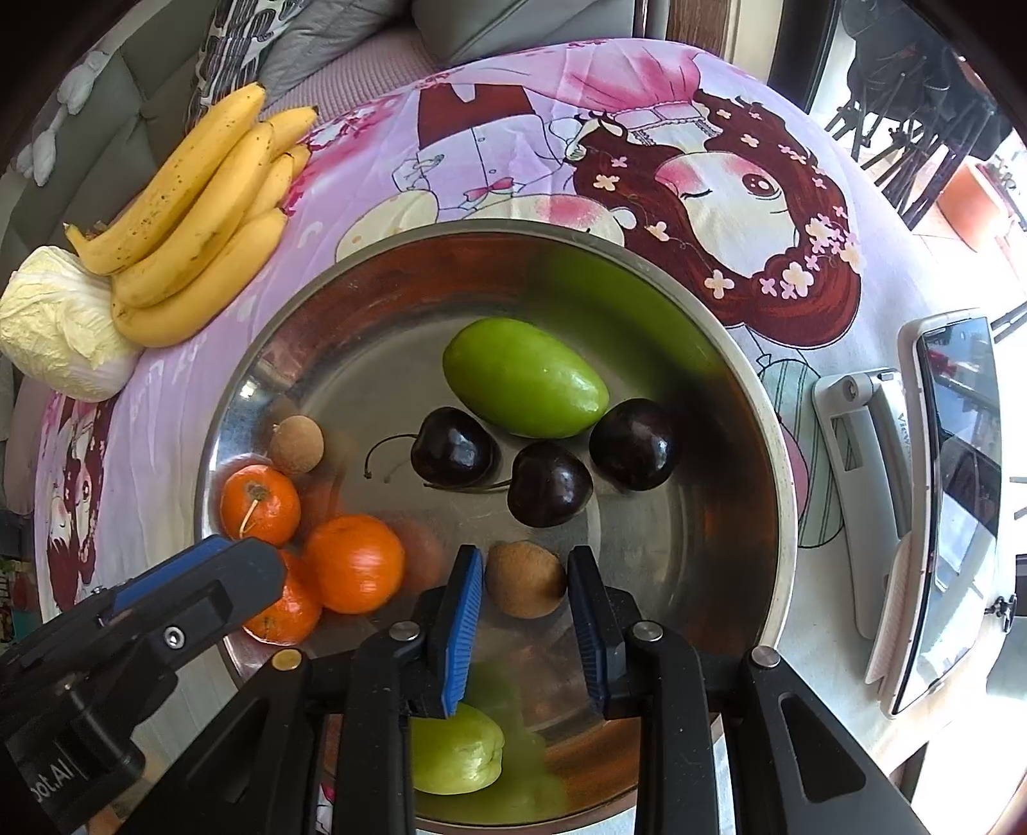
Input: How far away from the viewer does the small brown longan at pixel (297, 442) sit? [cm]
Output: 14.2
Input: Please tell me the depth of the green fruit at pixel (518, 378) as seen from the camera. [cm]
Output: 11.7
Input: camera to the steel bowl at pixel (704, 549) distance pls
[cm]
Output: 12.1
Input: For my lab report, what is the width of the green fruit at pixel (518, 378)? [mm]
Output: 33
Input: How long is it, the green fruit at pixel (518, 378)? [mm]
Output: 53
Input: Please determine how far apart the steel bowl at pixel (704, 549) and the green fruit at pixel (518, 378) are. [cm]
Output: 8.4
